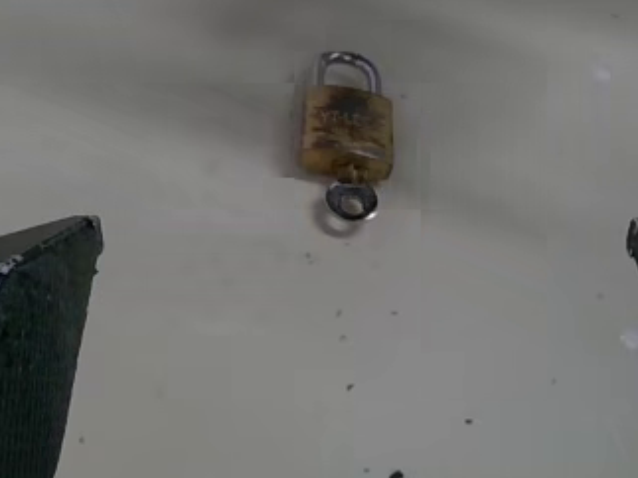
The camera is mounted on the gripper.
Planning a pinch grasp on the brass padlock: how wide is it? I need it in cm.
2.2 cm
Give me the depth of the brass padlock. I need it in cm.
18.8 cm
